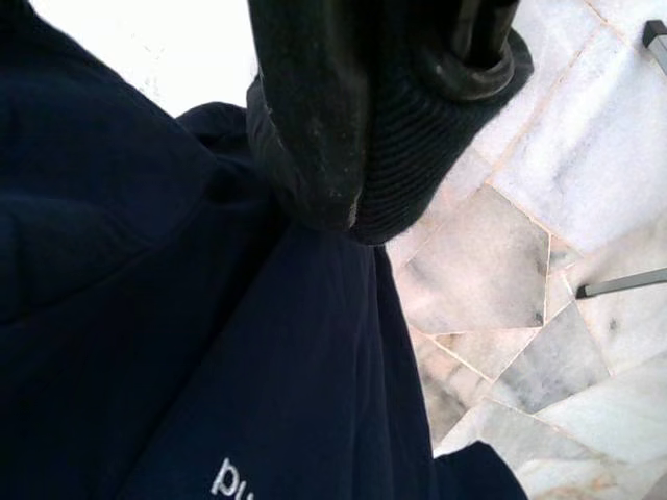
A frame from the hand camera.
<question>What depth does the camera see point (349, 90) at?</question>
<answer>77 mm.</answer>
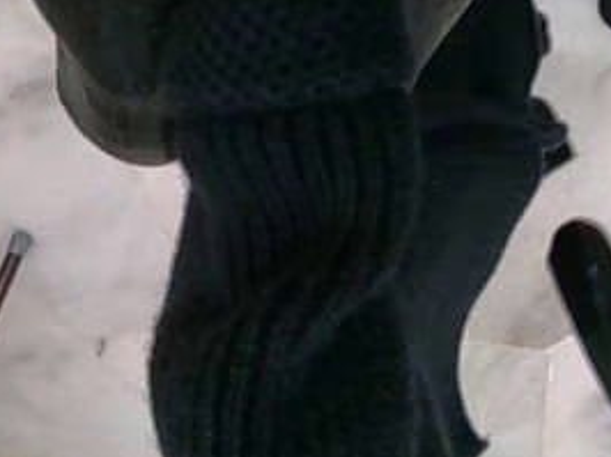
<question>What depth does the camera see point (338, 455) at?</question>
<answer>61 mm.</answer>
